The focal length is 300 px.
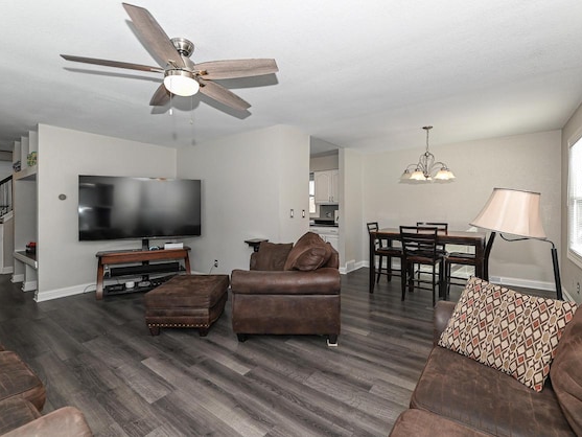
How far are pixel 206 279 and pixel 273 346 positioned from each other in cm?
114

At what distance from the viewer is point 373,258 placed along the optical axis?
418cm

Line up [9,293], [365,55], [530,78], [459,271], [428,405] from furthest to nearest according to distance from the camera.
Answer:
[459,271]
[9,293]
[530,78]
[365,55]
[428,405]

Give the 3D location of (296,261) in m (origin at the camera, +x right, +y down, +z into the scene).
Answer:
(0.05, 0.41, 2.80)

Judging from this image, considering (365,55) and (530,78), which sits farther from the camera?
(530,78)

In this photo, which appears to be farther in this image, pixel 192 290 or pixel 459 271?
pixel 459 271

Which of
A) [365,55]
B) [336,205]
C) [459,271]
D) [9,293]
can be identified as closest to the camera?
[365,55]

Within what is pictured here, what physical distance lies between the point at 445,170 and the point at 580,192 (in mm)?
1429

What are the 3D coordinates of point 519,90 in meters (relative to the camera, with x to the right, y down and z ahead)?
(2.28, -1.28, 3.02)

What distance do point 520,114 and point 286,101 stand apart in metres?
2.96

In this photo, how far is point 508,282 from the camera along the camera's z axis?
4923 millimetres

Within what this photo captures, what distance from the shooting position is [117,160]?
4902 millimetres

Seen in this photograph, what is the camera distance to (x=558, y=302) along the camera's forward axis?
4.98 feet

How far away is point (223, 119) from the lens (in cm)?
395

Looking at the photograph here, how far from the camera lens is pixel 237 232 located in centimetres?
472

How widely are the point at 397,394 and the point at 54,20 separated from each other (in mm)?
3306

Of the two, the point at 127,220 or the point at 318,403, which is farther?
the point at 127,220

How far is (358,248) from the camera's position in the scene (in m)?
6.31

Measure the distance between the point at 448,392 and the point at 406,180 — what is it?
201 inches

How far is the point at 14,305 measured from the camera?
3.84 meters

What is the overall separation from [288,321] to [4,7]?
9.64 feet

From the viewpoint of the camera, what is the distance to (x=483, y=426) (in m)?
1.15

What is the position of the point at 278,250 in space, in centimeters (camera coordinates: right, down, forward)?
(-16, 39, 365)
